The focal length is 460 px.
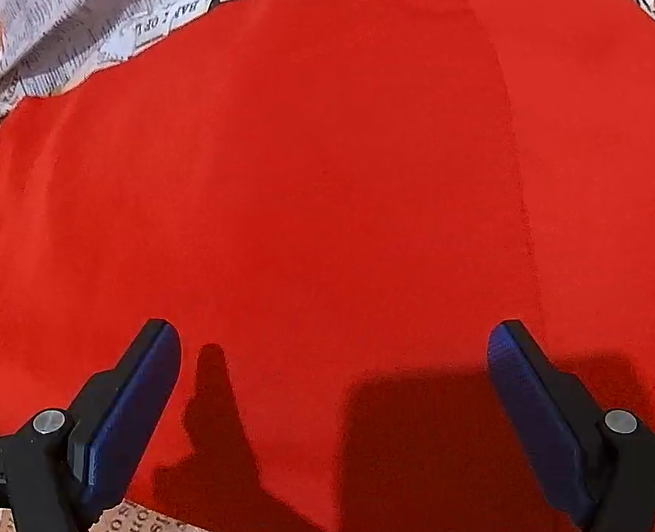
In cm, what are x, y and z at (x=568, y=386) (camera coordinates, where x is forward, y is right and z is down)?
(8.2, 4.8, 2.6)

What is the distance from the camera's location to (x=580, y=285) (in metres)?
0.126

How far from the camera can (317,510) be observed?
0.116m

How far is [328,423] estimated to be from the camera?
125 millimetres

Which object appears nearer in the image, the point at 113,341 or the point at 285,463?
the point at 285,463

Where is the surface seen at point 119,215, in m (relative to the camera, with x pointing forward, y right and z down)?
(0.178, -0.087, -0.019)

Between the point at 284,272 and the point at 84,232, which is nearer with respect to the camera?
the point at 284,272

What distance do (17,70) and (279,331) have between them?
1.401ft

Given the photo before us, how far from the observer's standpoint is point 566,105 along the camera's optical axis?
150 millimetres

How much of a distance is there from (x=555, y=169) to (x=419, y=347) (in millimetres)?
77

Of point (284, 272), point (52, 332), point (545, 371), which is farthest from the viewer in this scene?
point (52, 332)

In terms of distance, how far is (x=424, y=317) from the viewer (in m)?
0.132

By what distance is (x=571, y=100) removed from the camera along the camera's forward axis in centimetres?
15.1

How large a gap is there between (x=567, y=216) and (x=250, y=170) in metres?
0.110

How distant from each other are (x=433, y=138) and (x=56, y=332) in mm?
168

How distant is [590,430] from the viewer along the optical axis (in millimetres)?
70

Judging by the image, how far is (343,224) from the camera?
5.78 inches

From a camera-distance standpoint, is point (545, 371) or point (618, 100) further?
point (618, 100)

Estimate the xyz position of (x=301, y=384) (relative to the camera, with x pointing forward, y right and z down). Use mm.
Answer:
(132, -8, 35)

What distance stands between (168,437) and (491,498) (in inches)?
3.78

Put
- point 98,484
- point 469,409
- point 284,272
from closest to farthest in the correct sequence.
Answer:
point 98,484
point 469,409
point 284,272

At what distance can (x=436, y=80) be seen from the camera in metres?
0.161

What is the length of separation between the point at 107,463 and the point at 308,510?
2.58 inches
